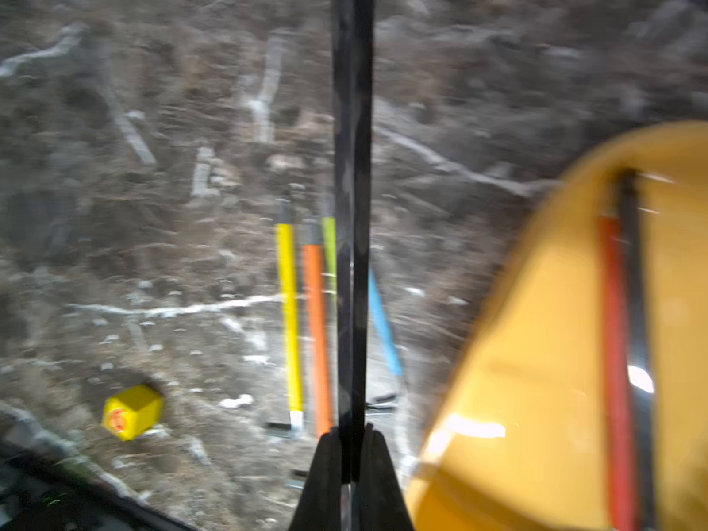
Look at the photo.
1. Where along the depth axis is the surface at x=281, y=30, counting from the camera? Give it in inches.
8.9 inches
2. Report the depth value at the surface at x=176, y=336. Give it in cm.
28.1 centimetres
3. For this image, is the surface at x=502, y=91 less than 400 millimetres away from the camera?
Yep
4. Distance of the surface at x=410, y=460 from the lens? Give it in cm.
22.6 centimetres
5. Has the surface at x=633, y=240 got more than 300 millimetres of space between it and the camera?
Nope
